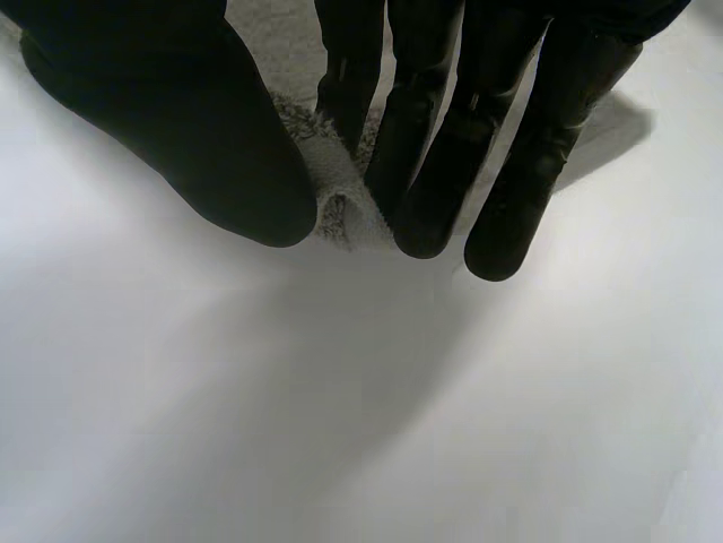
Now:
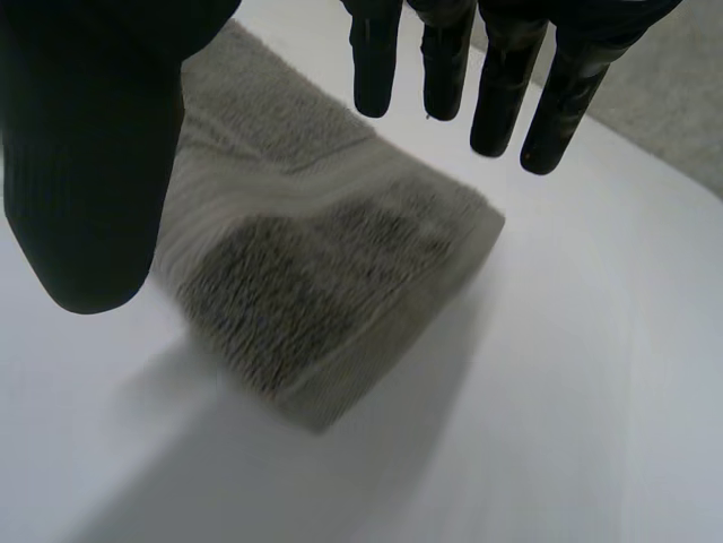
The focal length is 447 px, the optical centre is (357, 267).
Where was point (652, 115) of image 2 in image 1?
out of view
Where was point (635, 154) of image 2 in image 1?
out of view
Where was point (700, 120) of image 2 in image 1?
out of view
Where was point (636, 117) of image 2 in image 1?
out of view
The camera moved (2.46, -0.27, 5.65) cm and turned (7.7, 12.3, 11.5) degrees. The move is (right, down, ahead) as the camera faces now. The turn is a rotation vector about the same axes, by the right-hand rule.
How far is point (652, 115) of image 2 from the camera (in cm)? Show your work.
Same point in image 1: out of view, so can't triangulate
Depth by eye ≈ 55.5 cm
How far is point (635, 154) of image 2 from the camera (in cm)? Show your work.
Same point in image 1: out of view, so can't triangulate
Depth by eye ≈ 54.9 cm
